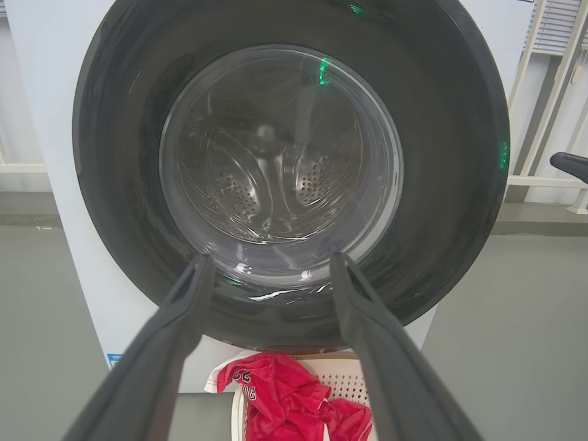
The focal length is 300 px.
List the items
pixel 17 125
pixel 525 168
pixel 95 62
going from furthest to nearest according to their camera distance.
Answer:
1. pixel 525 168
2. pixel 17 125
3. pixel 95 62

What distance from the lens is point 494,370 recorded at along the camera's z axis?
694 mm

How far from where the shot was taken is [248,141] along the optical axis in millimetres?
397

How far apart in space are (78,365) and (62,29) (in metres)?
0.66

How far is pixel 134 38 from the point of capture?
10.86 inches

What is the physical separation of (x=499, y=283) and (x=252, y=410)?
3.002ft

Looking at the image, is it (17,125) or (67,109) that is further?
(17,125)

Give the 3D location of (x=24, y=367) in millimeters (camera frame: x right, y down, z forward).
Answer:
(-589, 324, 594)

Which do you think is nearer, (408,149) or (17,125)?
(408,149)

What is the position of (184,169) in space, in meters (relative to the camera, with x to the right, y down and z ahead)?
(-0.149, -0.068, 0.397)

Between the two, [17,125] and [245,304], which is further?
[17,125]

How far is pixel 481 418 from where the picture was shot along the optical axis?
585mm

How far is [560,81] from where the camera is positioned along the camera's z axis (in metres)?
1.26

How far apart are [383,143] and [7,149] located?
1417 millimetres

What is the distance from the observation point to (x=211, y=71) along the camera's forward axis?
0.32 m

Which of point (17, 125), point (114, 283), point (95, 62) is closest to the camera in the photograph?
point (95, 62)

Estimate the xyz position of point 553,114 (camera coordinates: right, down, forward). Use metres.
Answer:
(1.148, -0.471, 1.349)

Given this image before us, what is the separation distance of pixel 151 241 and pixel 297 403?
348 mm

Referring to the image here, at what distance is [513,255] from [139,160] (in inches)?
52.82

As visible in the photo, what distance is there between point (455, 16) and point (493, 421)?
692mm

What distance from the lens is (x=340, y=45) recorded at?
0.32 metres

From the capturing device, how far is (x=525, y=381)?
2.210ft

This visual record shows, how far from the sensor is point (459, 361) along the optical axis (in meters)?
0.71
